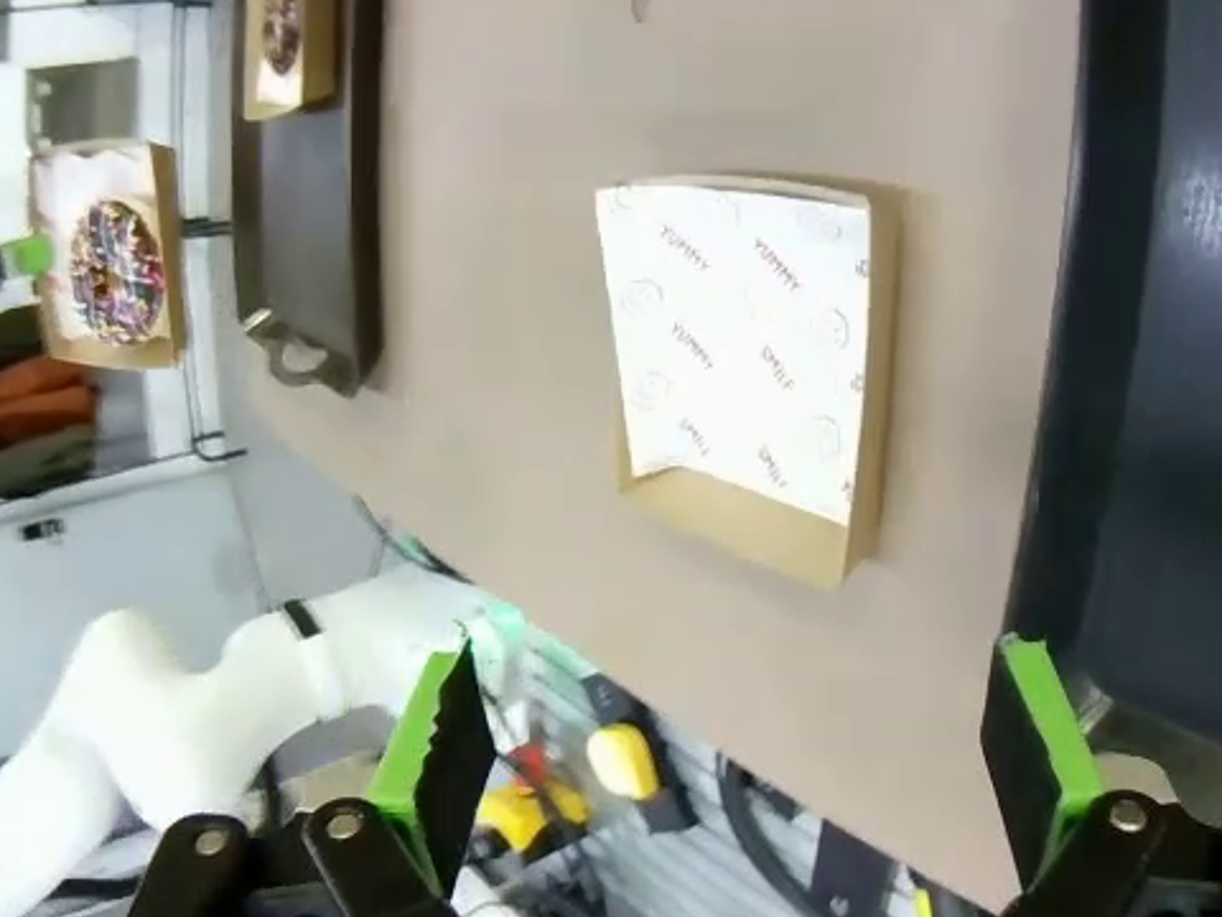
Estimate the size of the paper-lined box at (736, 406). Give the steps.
Actual size ≈ 15.2 cm
Opposite edges: (729, 548), (749, 180)
Size in the image = sqrt((749 - 729)^2 + (548 - 180)^2) = 369 px
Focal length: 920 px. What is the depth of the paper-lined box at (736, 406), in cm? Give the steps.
Depth = focal length * actual size / size in the image = 920 * 15.2 / 369 = 37.9 cm
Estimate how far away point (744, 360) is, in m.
0.386
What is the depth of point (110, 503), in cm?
335.3
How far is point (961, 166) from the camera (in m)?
0.302
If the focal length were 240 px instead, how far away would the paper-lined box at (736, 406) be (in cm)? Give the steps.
Depth = focal length * actual size / size in the image = 240 * 15.2 / 369 = 9.9 cm
